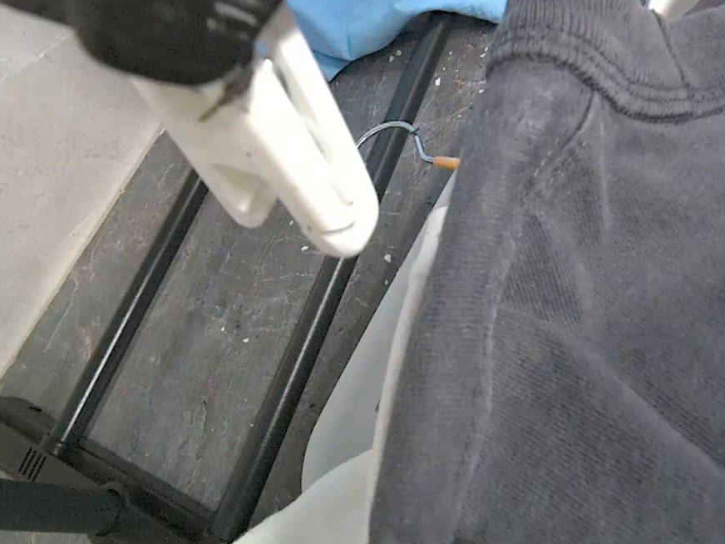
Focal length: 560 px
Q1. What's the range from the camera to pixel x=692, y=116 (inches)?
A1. 4.7

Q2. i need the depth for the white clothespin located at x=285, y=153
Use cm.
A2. 7.4

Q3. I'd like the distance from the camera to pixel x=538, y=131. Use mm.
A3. 103

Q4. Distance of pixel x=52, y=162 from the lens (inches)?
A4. 20.5

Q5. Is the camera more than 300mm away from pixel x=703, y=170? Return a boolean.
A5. false

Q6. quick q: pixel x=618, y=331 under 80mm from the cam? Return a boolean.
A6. false

